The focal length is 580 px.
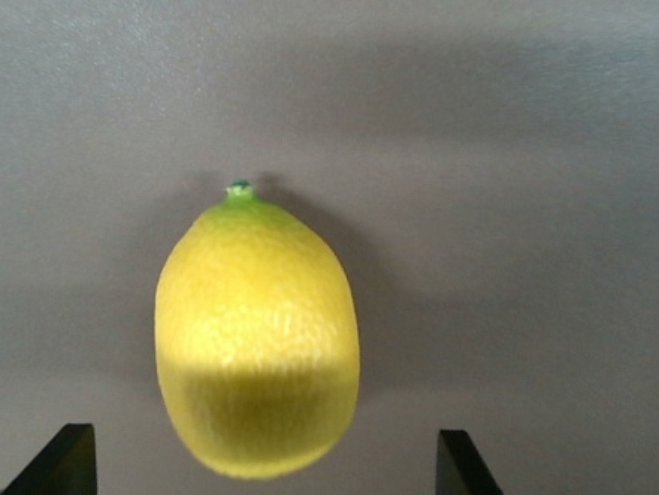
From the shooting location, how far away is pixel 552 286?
21.7cm

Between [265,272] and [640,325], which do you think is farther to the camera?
[640,325]

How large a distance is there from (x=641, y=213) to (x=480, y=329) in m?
0.07

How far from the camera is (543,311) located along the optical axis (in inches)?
8.65

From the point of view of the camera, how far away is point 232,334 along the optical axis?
15.6 cm

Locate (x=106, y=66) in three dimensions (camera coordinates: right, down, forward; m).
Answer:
(-0.074, -0.060, 0.187)

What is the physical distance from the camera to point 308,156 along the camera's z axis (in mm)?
199

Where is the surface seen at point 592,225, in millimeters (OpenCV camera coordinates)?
(94, -8, 210)

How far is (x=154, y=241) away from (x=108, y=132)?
41mm

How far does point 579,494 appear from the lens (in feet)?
0.81

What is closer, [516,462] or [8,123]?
[8,123]

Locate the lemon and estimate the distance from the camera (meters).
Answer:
(257, 335), 0.157 meters

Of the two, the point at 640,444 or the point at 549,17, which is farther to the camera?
the point at 640,444

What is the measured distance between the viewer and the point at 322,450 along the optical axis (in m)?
0.18

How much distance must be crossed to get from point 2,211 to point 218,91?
89mm

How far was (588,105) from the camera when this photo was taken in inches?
7.76

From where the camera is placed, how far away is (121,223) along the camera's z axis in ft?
0.67

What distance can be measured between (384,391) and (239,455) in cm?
7.8
